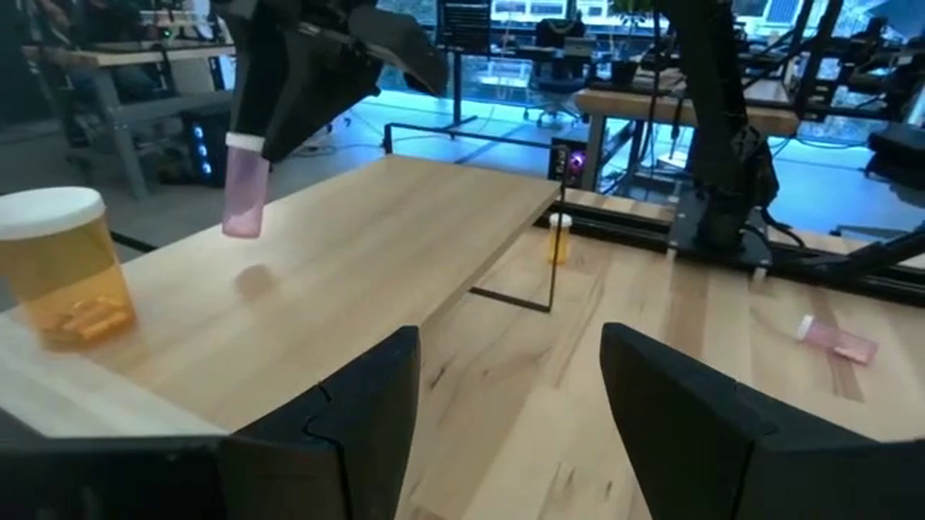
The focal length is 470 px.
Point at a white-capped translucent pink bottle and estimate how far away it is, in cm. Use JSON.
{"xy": [249, 166], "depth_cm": 27.9}
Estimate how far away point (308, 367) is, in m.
0.213
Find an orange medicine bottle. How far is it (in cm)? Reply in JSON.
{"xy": [59, 262], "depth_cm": 20.1}
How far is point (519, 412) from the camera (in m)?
0.387
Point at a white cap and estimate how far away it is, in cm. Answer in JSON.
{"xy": [39, 211], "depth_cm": 19.4}
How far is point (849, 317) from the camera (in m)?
0.520
